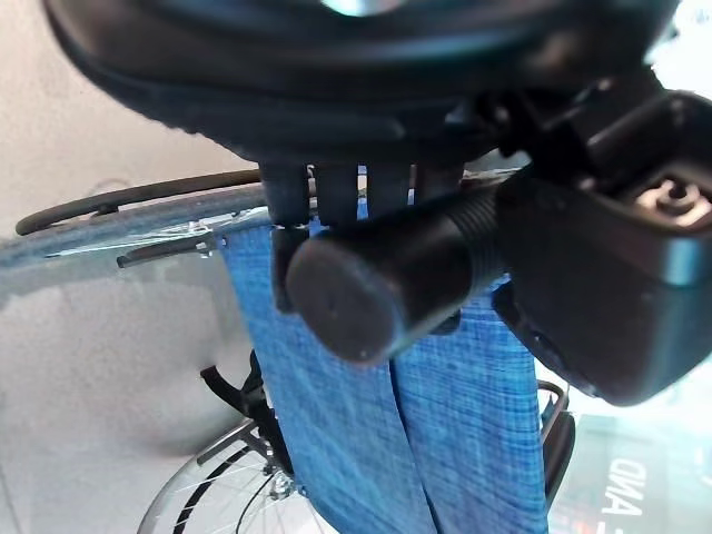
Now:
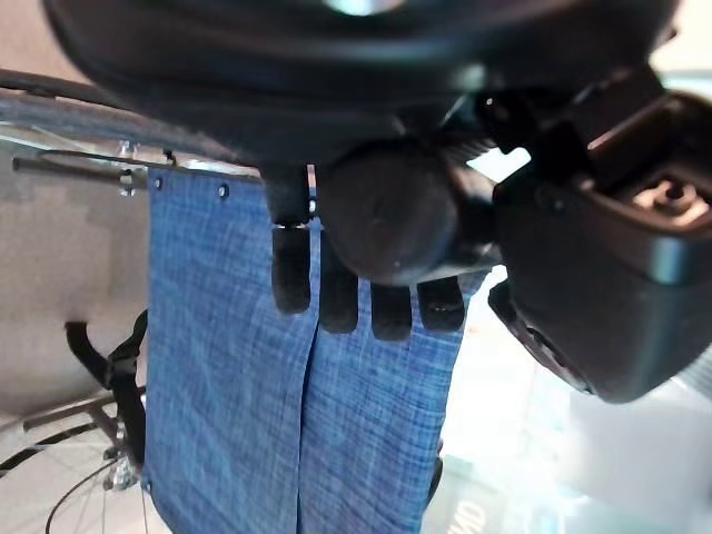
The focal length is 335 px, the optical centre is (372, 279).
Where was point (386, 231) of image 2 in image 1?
moved
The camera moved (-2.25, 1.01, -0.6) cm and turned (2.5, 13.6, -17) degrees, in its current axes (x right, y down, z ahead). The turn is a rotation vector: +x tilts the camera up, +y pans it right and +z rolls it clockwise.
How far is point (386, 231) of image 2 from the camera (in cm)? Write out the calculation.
Same point in image 1: it moved, so can't triangulate
Depth ≈ 7.2 cm
